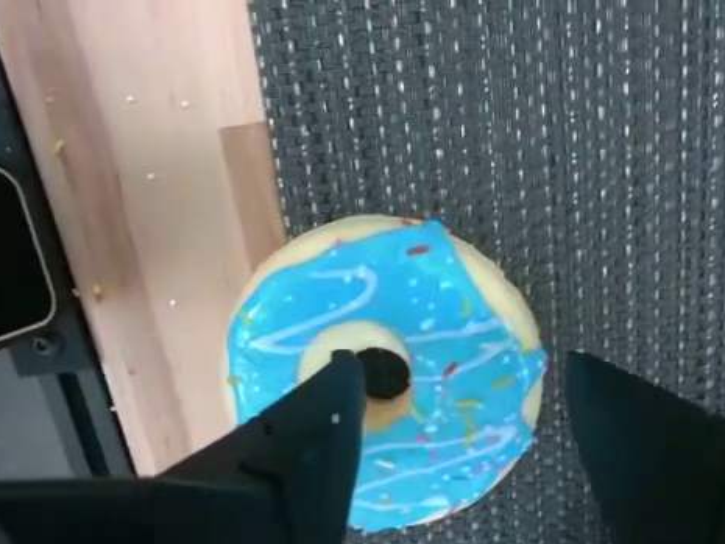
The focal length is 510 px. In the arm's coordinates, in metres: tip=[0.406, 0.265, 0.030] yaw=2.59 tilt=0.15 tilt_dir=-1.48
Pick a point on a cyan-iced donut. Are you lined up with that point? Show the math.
Cyan-iced donut: pixel (417, 337)
Where the gripper would land: (468, 370)
Offset right in the image ≈ -0.011 m
Offset up in the image ≈ 0.008 m
Image right, in the arm's axes = (cos(yaw), sin(yaw)) = (cos(2.59), sin(2.59)) = (-0.852, 0.524)
Image up, in the arm's axes = (-sin(yaw), cos(yaw)) = (-0.524, -0.852)
Move = offset right × image right + offset up × image up = -0.011 × (-0.852, 0.524) + 0.008 × (-0.524, -0.852) = (0.005, -0.013) m
Goal = tip + move = (0.406, 0.265) + (0.005, -0.013) = (0.411, 0.252) m
Length of the move = √(0.005² + (-0.013)²) = 0.014 m
Lined up (within 0.02 m)? 0.014 < 0.02, so yes
